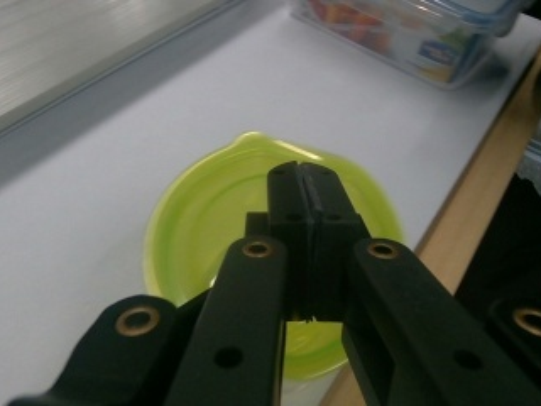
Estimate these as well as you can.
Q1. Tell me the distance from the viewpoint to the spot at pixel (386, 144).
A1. Roughly 0.277 m from the viewpoint.

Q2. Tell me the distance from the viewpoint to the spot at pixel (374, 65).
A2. Roughly 0.337 m from the viewpoint.

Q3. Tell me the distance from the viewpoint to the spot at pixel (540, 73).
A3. Roughly 0.364 m from the viewpoint.

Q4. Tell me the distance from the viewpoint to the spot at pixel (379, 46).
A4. Roughly 0.333 m from the viewpoint.

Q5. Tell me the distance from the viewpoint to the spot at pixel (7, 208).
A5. Roughly 0.223 m from the viewpoint.

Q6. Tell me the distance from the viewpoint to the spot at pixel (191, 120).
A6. Roughly 0.279 m from the viewpoint.

